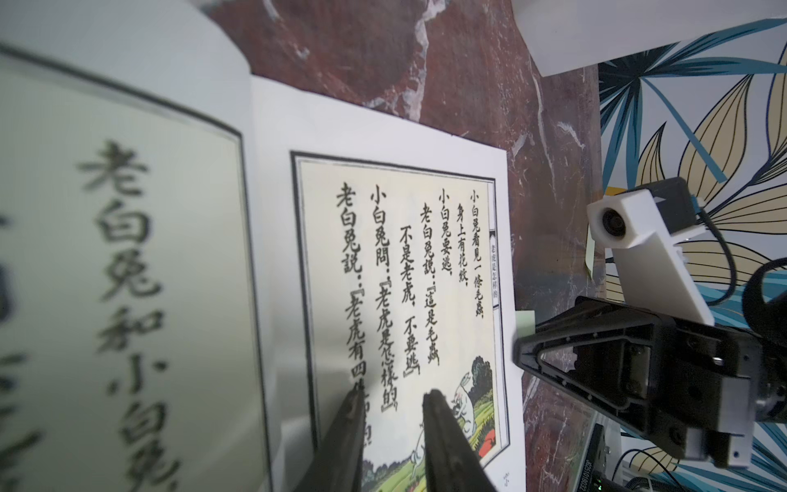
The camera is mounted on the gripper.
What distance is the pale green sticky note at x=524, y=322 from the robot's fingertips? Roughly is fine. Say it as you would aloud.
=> Fourteen centimetres
